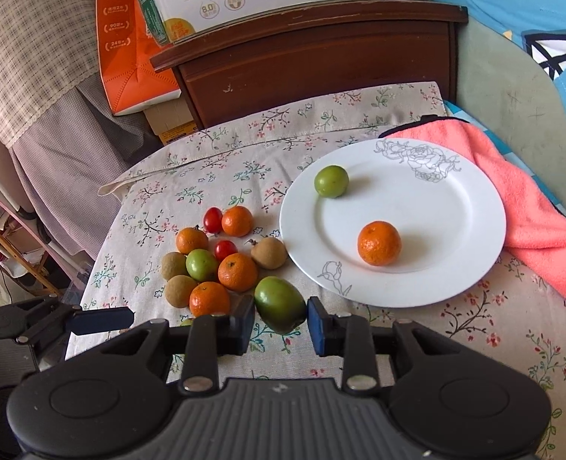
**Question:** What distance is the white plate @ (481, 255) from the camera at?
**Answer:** Approximately 166 mm

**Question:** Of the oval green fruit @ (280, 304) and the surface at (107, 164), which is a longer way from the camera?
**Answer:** The surface at (107, 164)

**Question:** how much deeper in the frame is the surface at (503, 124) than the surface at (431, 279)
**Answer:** Approximately 112 mm

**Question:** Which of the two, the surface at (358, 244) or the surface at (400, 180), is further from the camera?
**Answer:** The surface at (400, 180)

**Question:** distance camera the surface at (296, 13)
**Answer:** Approximately 284 mm

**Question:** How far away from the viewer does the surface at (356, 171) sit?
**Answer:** Approximately 278 mm

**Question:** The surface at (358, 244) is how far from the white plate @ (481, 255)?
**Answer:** Approximately 96 mm

